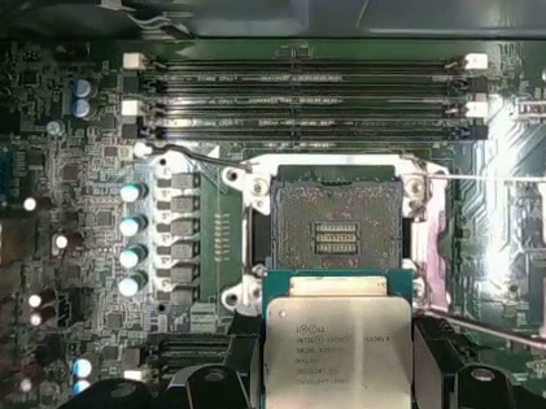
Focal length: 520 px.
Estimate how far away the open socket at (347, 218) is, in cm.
23.2
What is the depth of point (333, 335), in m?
0.151
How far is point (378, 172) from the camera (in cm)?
23.4
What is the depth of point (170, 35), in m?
0.235
